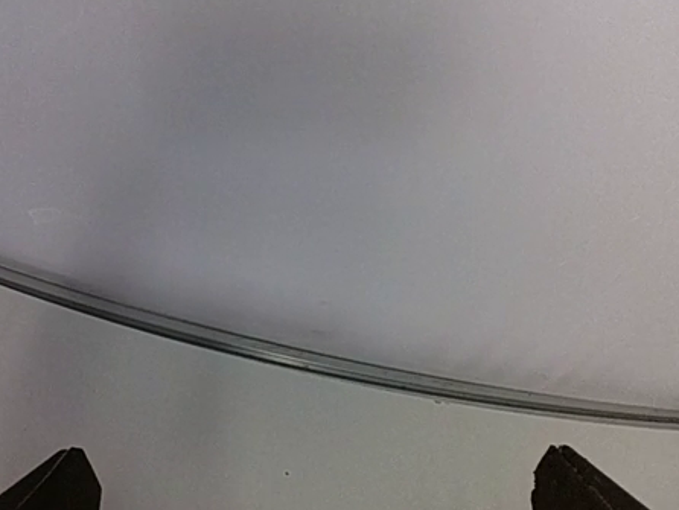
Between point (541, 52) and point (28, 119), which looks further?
point (28, 119)

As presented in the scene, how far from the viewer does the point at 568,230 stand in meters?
0.334

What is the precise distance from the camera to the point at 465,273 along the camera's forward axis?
364mm

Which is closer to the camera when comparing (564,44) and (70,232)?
(564,44)

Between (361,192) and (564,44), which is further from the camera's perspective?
(361,192)

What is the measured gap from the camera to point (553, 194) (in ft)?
1.026

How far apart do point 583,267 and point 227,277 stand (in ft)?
0.863

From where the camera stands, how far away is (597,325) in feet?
1.333

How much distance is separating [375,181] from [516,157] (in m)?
0.087

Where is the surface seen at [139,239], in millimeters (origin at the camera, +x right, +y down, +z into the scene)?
(-141, -10, 347)

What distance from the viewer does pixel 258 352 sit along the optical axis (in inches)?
16.04

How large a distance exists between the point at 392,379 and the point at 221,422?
15.6cm

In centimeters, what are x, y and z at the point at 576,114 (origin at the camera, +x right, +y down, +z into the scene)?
(13.8, -7.9, 27.2)

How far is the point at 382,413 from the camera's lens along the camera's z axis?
392 mm

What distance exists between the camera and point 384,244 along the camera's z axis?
346mm

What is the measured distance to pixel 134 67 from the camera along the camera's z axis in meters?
0.257

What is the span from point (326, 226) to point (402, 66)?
0.119 m

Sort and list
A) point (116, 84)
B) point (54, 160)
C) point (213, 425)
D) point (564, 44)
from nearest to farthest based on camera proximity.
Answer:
1. point (564, 44)
2. point (116, 84)
3. point (54, 160)
4. point (213, 425)

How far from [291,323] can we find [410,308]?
93mm

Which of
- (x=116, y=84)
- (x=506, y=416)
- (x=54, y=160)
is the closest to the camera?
(x=116, y=84)

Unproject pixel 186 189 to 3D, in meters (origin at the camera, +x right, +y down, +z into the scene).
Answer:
(-0.097, -0.041, 0.316)

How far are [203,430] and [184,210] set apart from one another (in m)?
0.150

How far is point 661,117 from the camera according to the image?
0.269 metres
